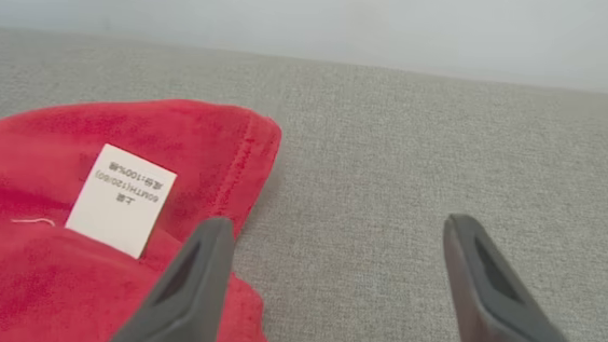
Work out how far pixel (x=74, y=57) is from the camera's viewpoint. ~38.2 cm
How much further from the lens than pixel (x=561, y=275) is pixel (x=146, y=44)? ~17.0 cm
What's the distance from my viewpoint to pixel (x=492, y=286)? ~8.8 cm
